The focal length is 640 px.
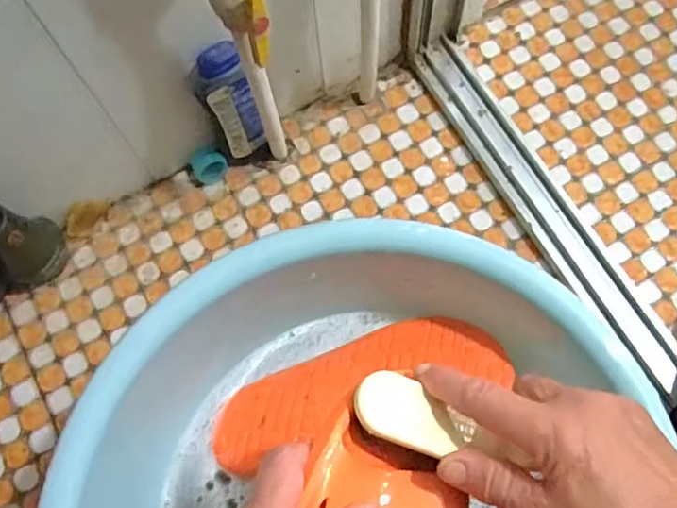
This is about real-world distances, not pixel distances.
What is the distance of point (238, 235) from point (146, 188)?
0.138 metres

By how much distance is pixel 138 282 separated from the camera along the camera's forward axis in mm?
796

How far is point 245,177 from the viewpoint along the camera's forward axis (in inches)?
32.99

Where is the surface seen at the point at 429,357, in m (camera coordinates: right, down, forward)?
(0.079, 0.090, 0.554)

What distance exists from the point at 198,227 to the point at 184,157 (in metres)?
0.088

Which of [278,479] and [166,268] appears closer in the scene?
[278,479]

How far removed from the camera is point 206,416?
0.584m

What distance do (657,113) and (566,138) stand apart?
131 millimetres

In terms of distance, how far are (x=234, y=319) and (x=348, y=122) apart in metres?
0.321

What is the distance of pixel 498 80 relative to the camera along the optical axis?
857 millimetres

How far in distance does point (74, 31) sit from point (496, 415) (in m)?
0.486

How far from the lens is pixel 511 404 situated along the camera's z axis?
305mm

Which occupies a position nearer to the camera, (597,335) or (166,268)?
(597,335)

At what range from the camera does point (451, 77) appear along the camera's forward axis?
0.837 metres

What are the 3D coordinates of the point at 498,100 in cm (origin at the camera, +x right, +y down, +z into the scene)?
(21.0, -20.2, 83.5)

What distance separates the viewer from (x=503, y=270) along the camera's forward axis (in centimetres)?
48.8

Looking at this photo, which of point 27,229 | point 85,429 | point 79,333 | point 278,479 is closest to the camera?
point 278,479

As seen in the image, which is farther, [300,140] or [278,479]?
[300,140]

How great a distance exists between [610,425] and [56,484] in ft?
1.177

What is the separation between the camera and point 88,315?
2.614ft

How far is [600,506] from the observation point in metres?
0.274

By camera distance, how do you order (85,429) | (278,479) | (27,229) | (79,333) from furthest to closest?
(79,333)
(27,229)
(85,429)
(278,479)

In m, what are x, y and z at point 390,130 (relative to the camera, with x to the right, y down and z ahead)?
(0.069, -0.163, 0.848)
